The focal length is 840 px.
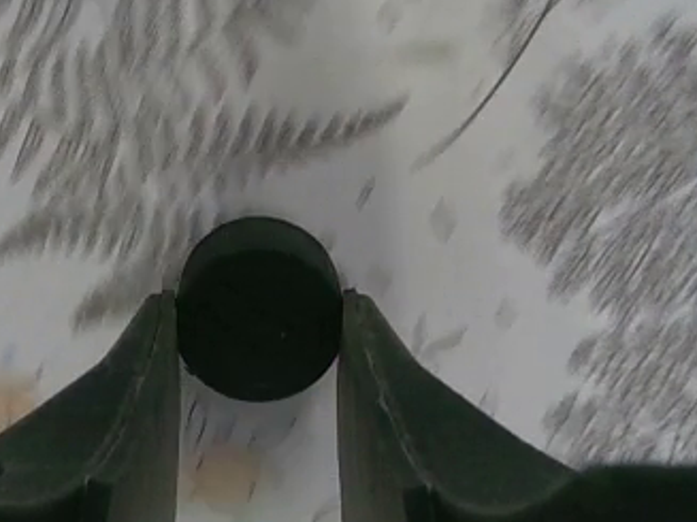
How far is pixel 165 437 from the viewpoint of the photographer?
101 millimetres

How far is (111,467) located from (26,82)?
0.286 feet

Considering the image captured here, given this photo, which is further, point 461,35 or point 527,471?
point 461,35

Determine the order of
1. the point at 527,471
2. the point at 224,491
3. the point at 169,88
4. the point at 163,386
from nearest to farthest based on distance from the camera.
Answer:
the point at 527,471, the point at 163,386, the point at 169,88, the point at 224,491

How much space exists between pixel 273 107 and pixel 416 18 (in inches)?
1.13

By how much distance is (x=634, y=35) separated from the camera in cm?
14.5

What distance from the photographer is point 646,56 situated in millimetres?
147

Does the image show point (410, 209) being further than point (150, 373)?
Yes

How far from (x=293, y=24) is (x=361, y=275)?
0.046m

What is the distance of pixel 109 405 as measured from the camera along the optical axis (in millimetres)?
92

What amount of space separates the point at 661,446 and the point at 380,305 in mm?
61

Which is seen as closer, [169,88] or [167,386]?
[167,386]

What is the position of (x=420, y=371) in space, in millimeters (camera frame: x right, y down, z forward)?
(9, 14, 107)

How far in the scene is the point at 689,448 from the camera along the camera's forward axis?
6.59 inches

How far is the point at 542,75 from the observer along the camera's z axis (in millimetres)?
146

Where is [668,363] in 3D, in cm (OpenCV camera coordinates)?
(5.9, 1.9, 16.2)

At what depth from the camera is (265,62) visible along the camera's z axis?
141mm

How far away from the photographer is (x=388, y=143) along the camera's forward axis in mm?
147

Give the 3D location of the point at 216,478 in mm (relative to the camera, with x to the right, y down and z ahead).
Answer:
(-25, 41, 161)

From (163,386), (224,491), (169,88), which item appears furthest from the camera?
(224,491)

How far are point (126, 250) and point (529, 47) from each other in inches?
3.11

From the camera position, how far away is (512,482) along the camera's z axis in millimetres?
73
